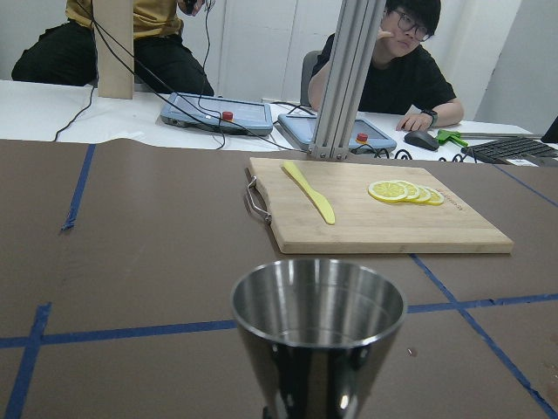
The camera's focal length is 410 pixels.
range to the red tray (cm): not in the image
closer to camera (the spot at (x=134, y=122) vs the spot at (x=255, y=259)): spot at (x=255, y=259)
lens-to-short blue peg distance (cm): short blue peg not visible
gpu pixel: not in the image
jigger pixel: (x=318, y=323)
nearer item, the spot at (x=488, y=126) vs the spot at (x=399, y=37): spot at (x=399, y=37)
